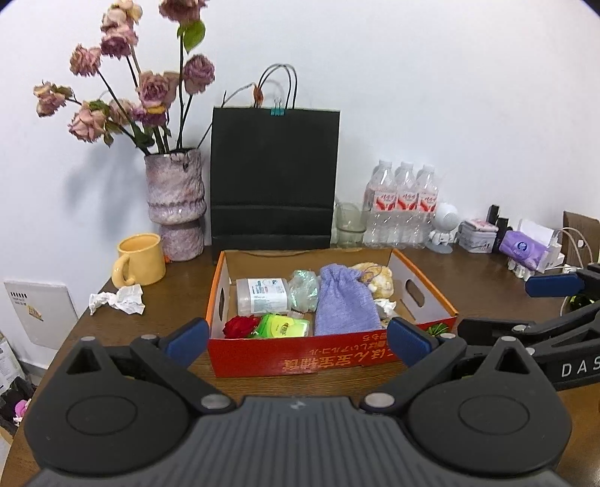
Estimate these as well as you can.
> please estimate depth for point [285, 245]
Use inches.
23.7 in
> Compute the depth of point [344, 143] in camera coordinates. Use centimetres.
63.8 cm
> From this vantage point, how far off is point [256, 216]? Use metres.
0.569 m
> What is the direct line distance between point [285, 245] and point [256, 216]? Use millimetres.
90 mm
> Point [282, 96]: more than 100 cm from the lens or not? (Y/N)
N
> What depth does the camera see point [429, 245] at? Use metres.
0.731 m
